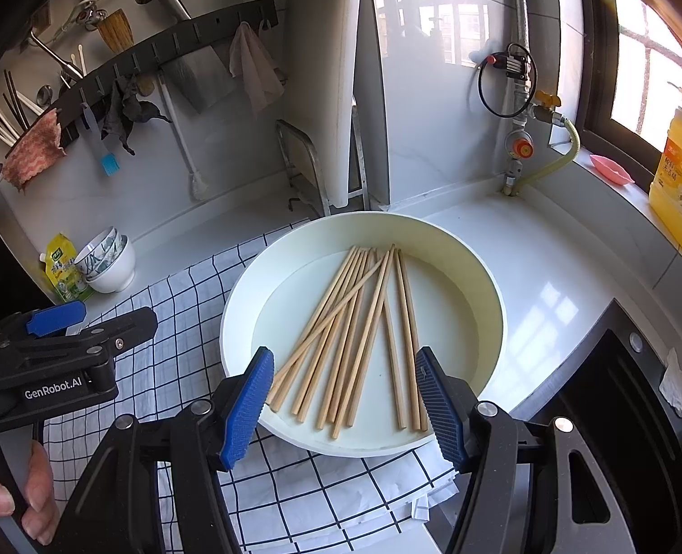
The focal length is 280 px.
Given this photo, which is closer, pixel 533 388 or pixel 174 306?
pixel 533 388

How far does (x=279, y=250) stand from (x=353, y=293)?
109mm

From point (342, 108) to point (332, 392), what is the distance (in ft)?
1.044

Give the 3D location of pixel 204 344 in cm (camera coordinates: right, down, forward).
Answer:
(-19.0, 9.3, 34.4)

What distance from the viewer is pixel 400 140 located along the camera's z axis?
13.98 inches

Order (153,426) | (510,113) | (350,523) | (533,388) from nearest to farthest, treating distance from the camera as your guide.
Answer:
(153,426) → (350,523) → (533,388) → (510,113)

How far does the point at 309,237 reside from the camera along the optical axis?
363 mm

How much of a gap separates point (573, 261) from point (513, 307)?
7.29 inches

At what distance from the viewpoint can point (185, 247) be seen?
0.511 meters

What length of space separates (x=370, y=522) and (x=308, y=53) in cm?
56.0

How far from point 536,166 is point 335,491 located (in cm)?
58.8

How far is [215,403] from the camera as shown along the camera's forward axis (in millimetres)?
77

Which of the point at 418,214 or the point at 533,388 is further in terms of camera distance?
the point at 418,214

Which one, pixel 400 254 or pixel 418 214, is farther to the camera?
pixel 418 214

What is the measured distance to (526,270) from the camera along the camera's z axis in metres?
0.357

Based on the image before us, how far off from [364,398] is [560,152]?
0.523 meters

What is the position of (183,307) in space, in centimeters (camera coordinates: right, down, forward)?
(-25.4, 4.7, 39.4)

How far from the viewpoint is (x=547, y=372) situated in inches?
9.89

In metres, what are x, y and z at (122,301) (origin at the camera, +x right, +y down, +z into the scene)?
(-0.408, 0.040, 0.399)

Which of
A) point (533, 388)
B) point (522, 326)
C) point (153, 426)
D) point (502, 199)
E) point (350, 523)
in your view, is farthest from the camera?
point (502, 199)

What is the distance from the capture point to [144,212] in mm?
483

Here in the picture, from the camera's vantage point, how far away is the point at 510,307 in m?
0.321

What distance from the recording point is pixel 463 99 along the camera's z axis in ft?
1.118
